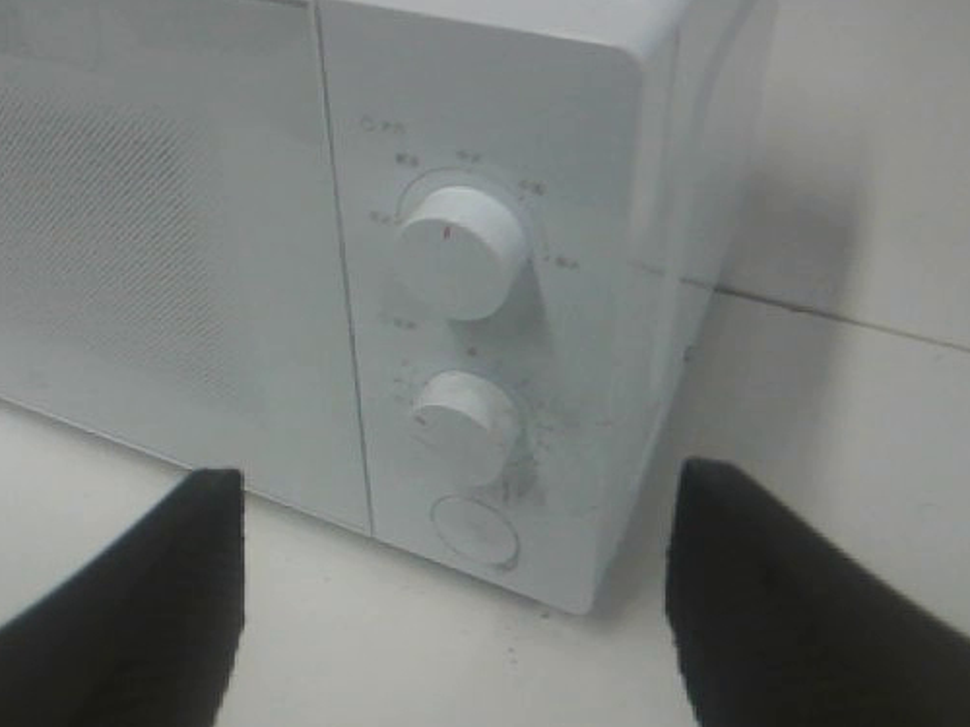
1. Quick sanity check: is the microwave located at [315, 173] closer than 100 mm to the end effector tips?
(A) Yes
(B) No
B
